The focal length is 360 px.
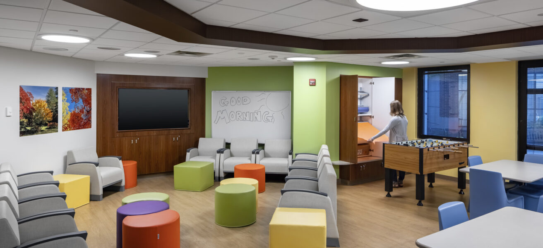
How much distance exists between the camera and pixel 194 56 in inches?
252

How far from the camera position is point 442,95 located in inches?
320

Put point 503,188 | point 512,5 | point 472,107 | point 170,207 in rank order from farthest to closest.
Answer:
1. point 472,107
2. point 170,207
3. point 503,188
4. point 512,5

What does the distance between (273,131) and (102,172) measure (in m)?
3.66

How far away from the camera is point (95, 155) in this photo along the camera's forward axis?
7.05m

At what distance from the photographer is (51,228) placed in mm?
3574

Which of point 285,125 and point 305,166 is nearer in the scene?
point 305,166

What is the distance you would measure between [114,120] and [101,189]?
1.95 metres

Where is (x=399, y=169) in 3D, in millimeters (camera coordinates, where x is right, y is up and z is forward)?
(2158, -763, 6066)

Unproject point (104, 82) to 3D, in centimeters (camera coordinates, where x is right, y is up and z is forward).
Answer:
(-351, 86, 756)

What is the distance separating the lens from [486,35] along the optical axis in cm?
507

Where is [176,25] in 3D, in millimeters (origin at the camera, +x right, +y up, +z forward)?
(-960, 998, 3641)

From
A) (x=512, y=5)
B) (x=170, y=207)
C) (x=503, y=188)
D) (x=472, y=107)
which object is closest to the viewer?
(x=512, y=5)

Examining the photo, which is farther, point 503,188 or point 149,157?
point 149,157

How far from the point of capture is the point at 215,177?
7699mm

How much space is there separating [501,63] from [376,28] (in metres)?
4.04

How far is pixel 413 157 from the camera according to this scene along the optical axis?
5.75 meters

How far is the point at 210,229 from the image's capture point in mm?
4863

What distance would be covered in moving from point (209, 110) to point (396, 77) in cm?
452

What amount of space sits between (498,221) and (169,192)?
547cm

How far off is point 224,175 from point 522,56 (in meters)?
6.03

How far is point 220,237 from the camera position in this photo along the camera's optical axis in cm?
459

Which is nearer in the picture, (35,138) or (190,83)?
(35,138)
